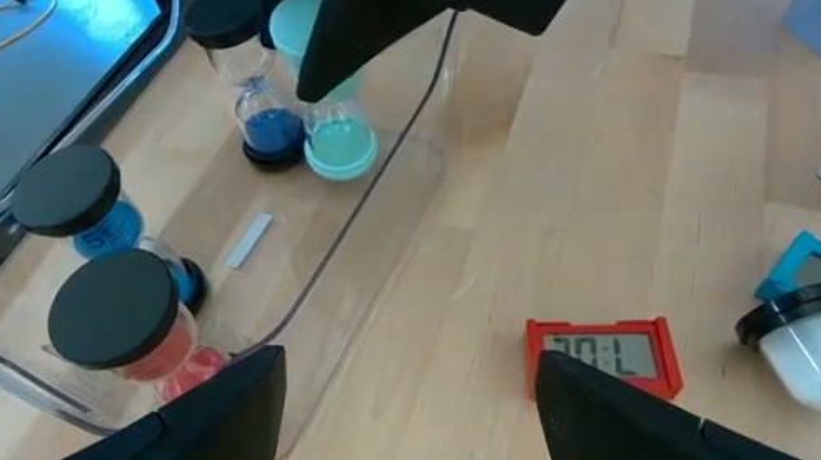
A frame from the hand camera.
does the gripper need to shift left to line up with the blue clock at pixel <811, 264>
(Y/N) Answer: N
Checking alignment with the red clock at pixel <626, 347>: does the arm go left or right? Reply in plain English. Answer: Right!
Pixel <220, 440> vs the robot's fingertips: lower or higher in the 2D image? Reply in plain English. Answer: In the 2D image, pixel <220, 440> appears lower than the robot's fingertips.
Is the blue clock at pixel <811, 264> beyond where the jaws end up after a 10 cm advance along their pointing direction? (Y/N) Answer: Y
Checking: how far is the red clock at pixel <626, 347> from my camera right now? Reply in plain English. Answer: It's roughly 24.4 cm from the lens.
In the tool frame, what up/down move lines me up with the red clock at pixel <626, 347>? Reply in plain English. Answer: The gripper should go 5.8 cm down.
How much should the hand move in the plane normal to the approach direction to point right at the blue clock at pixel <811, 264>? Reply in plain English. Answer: It's 20.0 cm right and 2.4 cm down.
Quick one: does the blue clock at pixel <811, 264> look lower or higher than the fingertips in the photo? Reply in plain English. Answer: The blue clock at pixel <811, 264> is higher in the photo.
